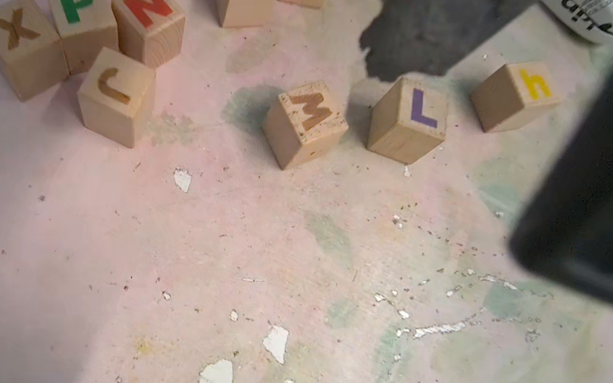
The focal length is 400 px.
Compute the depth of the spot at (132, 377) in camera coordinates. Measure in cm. 16.3 cm
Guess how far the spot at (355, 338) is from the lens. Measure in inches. 8.4 in
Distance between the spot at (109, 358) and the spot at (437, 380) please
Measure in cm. 16.7 cm
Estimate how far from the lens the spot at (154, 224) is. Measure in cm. 18.9 cm
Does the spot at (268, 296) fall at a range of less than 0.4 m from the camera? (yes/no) Yes
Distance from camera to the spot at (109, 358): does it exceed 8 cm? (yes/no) Yes
